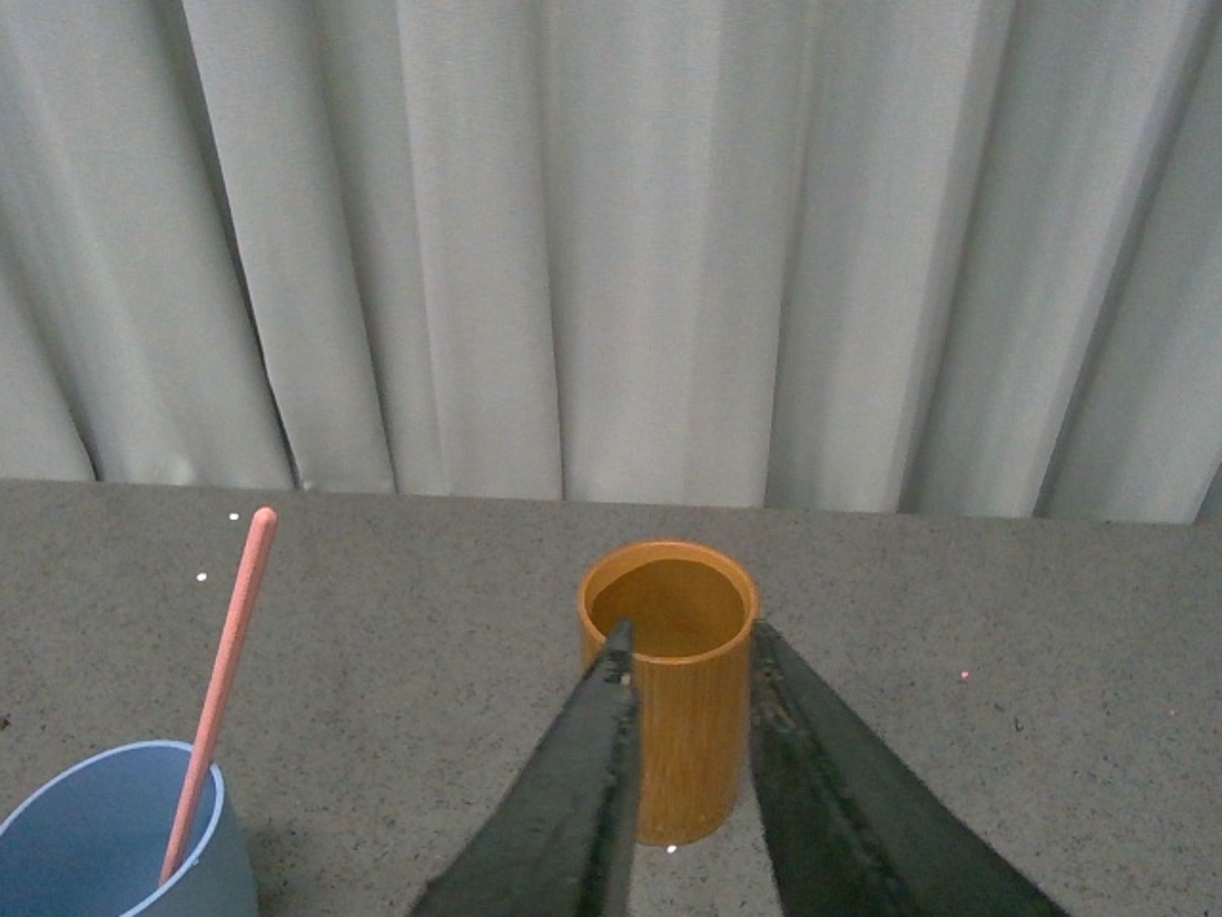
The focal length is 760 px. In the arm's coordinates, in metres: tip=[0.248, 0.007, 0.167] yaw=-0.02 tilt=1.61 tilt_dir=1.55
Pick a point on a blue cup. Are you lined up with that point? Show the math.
Blue cup: at (83, 845)
Spot straight below the gripper: below the picture
Error right in the picture ≈ -0.220 m
Error up in the picture ≈ 0.114 m
Picture right, in the arm's axes = (cos(yaw), sin(yaw)) = (cos(-0.02), sin(-0.02)) = (1.000, -0.020)
Picture up, in the arm's axes = (-sin(yaw), cos(yaw)) = (0.020, 1.000)
Move = error right · picture right + error up · picture up = -0.220 · (1.000, -0.020) + 0.114 · (0.020, 1.000) = (-0.218, 0.118) m
New position = tip + move = (0.248, 0.007) + (-0.218, 0.118) = (0.030, 0.125) m
Length of the move = √((-0.218)² + 0.118²) = 0.248 m
Lined up (within 0.02 m)? 0.248 ≥ 0.02, so no
